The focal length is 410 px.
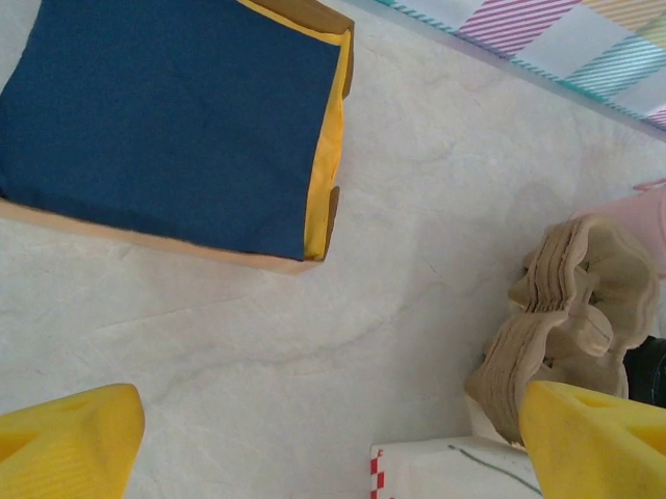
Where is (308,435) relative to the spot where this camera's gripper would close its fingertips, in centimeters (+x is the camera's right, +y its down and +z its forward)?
(-1.5, 10.4, 21.4)

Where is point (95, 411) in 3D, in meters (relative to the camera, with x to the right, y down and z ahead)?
(-0.044, 0.030, 0.076)

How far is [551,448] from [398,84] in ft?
1.28

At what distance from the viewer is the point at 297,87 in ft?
1.06

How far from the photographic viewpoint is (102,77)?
0.27 meters

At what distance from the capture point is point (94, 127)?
25.8 centimetres

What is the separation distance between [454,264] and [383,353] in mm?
115

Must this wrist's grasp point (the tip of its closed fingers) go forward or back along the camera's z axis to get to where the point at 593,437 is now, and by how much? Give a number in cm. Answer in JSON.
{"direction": "back", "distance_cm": 2.4}

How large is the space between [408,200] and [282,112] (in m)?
0.14

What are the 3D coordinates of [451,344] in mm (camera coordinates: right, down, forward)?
(113, 86, 374)

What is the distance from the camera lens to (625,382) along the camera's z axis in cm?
33.0

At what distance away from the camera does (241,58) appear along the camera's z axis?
0.31 metres

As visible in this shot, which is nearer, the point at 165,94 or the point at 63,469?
the point at 63,469

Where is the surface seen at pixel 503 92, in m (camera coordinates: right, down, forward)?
(0.204, -0.184, 0.470)

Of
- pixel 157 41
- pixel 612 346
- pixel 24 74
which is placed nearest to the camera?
pixel 24 74

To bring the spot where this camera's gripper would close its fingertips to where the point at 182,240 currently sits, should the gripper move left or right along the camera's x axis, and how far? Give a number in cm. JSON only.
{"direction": "left", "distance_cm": 8.8}

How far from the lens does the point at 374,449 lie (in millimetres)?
320

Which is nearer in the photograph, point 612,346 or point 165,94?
point 165,94

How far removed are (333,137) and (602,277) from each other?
292mm

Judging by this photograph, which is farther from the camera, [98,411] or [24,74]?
[24,74]

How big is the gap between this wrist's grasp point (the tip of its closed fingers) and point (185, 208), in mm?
210

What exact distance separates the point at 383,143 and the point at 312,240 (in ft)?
0.49

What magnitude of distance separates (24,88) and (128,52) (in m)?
0.07

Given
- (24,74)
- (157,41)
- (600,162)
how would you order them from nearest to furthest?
(24,74), (157,41), (600,162)

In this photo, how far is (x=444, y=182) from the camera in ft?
1.34

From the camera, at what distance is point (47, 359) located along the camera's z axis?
252 millimetres

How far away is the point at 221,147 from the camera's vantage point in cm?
29.0
